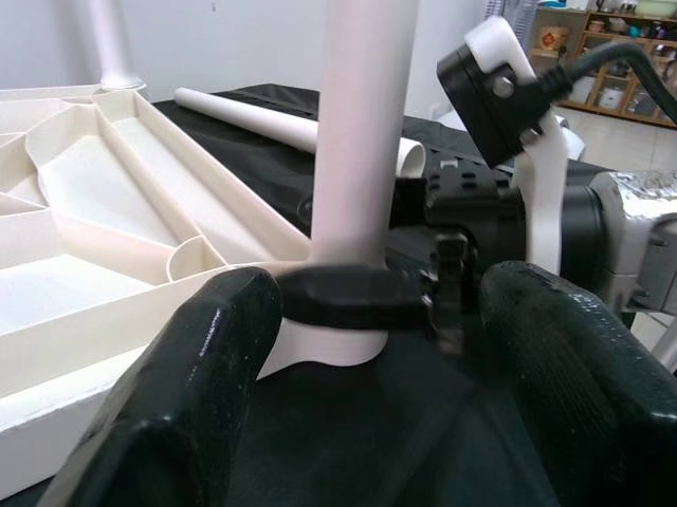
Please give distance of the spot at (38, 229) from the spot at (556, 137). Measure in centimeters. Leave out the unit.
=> 26.7
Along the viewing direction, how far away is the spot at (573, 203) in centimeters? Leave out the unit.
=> 16.1
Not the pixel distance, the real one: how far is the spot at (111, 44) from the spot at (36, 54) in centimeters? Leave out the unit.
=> 10.5
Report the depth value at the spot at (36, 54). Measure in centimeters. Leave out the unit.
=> 49.8
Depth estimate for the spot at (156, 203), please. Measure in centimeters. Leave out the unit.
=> 29.8
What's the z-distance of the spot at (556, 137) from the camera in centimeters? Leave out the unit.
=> 14.2
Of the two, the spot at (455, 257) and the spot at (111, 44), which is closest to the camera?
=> spot at (455, 257)
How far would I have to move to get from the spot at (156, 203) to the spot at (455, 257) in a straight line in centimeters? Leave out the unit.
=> 22.5
